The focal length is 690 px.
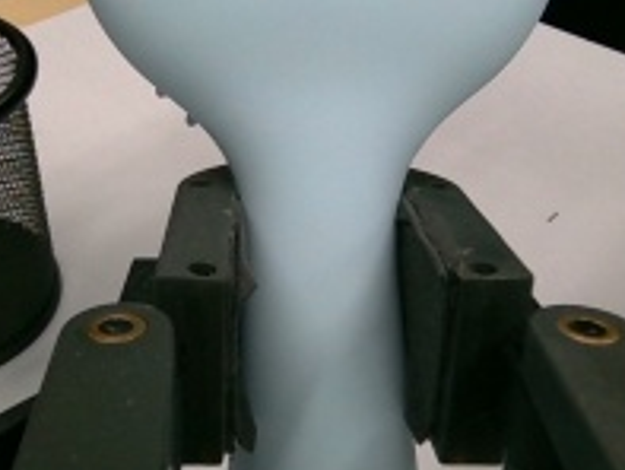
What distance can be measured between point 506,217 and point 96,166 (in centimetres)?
19.6

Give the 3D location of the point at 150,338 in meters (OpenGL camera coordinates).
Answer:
(-0.017, -0.011, -0.072)

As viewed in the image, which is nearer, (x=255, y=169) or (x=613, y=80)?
(x=255, y=169)

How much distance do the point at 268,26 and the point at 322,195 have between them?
2.4cm

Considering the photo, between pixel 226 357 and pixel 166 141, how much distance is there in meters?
0.278

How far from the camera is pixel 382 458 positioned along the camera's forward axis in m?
0.096

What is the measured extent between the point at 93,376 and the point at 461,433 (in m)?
0.048

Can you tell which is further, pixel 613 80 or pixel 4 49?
pixel 613 80

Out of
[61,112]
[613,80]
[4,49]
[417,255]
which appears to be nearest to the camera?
[417,255]

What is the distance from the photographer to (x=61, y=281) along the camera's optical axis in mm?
269

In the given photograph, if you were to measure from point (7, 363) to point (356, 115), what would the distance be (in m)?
0.190

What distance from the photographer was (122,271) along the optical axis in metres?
0.277

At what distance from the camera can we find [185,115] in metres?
0.364

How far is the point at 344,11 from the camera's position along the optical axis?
9.3cm

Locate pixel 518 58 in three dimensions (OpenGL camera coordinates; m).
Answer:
(0.133, 0.115, -0.456)

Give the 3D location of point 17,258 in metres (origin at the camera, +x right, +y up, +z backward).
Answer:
(-0.097, -0.008, -0.220)

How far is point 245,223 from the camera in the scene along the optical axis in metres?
0.101

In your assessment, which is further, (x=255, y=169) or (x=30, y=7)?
(x=30, y=7)

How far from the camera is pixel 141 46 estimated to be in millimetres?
98

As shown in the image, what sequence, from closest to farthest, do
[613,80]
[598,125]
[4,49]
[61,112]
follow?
[4,49] → [61,112] → [598,125] → [613,80]

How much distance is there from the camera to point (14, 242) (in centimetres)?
21.6

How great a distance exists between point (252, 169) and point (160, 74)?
0.76 inches

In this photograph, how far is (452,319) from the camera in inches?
3.29
